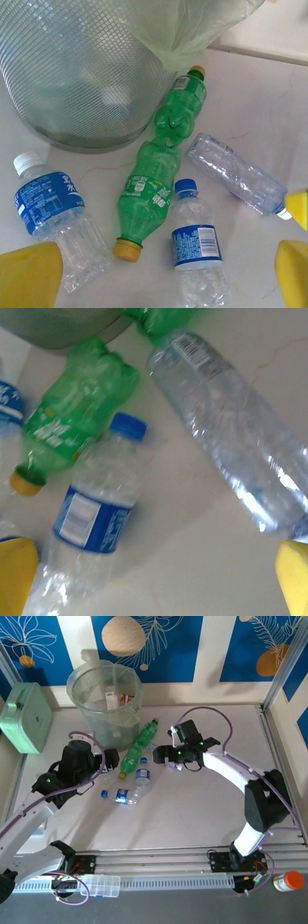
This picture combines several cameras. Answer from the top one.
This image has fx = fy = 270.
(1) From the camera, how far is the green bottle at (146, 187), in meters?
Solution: 0.315
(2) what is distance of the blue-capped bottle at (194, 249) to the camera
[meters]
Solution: 0.301
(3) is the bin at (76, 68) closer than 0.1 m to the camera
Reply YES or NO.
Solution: NO
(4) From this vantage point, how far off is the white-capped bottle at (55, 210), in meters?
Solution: 0.273
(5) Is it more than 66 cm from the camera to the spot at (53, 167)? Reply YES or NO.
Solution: NO
